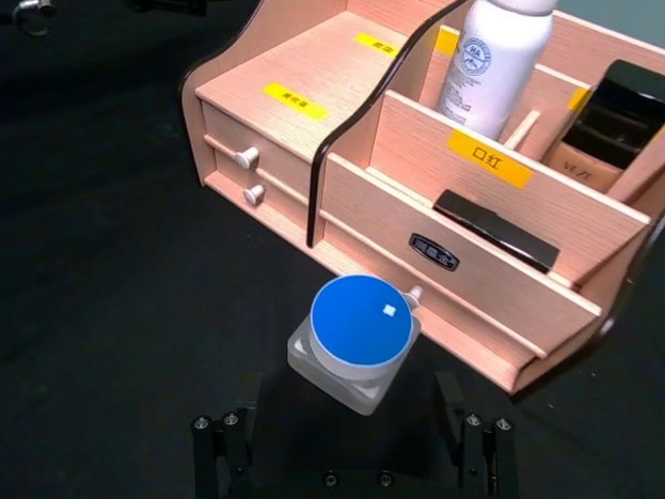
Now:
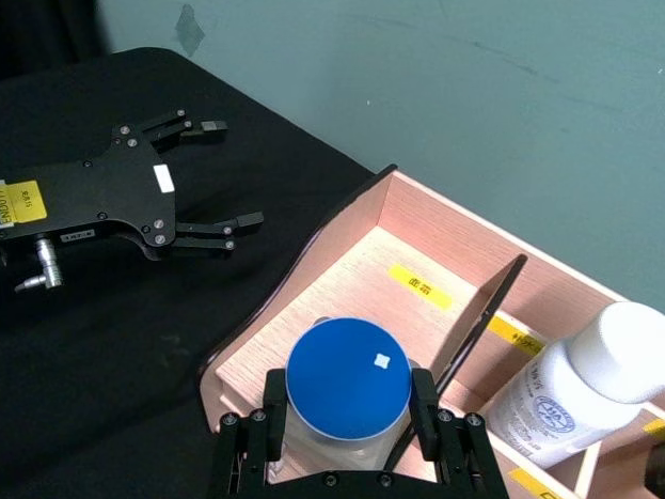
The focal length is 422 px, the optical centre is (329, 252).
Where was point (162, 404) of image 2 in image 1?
[158, 167]
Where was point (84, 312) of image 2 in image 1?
[86, 108]
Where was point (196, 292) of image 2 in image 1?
hidden
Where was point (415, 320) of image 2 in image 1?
[377, 67]
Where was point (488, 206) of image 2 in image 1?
hidden
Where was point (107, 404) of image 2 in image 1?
[109, 166]
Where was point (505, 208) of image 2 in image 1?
hidden
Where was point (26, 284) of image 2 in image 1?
[21, 6]
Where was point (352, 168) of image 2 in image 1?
hidden
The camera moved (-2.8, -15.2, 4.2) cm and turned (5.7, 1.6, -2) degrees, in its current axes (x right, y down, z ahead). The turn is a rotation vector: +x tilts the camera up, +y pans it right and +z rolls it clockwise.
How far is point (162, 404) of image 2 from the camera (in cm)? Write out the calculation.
In image 1: (158, 167)
Lens distortion: small
Corrected for the turn = (158, 167) rotated by (-5.7, -1.6, 2) degrees = (149, 203)
Parallax in y = 203 - 404 = -201 px
Pixels from centre = 203 - 252 = -49 px
Depth = (focal length × move down - pixels from centre × move ahead) / parallax = (422 × (-15.2) - (-49) × 4.2) / (-201) = (-6414.4 - (-205.8)) / (-201) = -6208.6 / (-201) = 30.9 cm
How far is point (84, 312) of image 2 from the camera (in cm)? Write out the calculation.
In image 1: (86, 108)
Lens distortion: small
Corrected for the turn = (86, 108) rotated by (-5.7, -1.6, 2) degrees = (82, 143)
Parallax in y = 143 - 312 = -169 px
Pixels from centre = 143 - 252 = -109 px
Depth = (focal length × move down - pixels from centre × move ahead) / parallax = (422 × (-15.2) - (-109) × 4.2) / (-169) = (-6414.4 - (-457.8)) / (-169) = -5956.6 / (-169) = 35.2 cm
